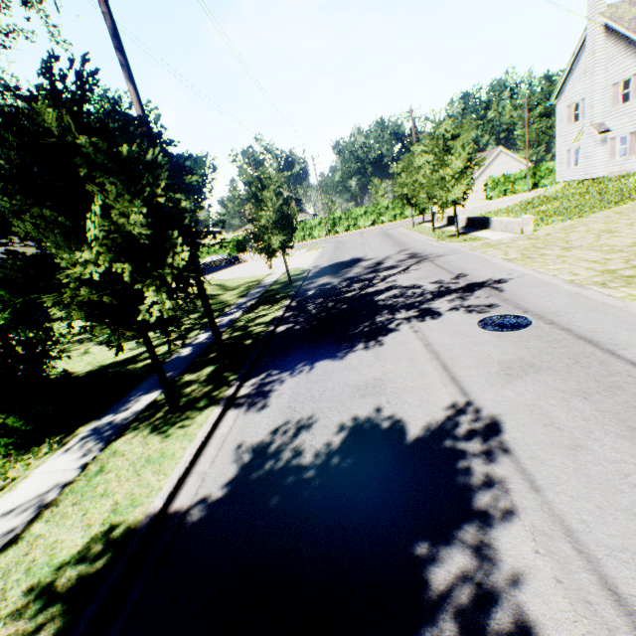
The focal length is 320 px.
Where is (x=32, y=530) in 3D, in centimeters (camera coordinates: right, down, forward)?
(-403, 299, 448)

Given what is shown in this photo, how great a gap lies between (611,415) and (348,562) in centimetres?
394

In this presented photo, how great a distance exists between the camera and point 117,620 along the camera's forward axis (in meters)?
3.21

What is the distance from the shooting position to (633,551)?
9.15ft

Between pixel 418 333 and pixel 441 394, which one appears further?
pixel 418 333

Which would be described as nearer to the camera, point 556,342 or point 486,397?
point 486,397

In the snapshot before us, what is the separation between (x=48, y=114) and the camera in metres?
4.76

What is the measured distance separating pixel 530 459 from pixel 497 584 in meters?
1.63

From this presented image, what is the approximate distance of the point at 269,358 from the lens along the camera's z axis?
8828mm

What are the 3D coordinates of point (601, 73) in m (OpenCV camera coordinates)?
(20.83, -17.98, 23.34)

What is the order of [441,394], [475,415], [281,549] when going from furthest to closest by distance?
[441,394] → [475,415] → [281,549]

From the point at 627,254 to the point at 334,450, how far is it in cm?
1190

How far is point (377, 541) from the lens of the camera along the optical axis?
11.0ft

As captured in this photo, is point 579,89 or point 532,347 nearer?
point 532,347

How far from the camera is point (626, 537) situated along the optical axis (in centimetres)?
290

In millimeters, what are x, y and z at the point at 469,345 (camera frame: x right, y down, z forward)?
(3314, 598, 6953)

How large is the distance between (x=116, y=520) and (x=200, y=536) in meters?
1.33

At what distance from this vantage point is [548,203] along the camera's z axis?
24297mm

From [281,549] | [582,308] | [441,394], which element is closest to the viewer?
[281,549]

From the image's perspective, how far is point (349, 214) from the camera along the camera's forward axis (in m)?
50.5

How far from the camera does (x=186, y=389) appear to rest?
7832 millimetres

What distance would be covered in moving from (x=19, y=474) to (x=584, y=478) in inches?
359

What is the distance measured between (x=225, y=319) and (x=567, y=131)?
111 ft
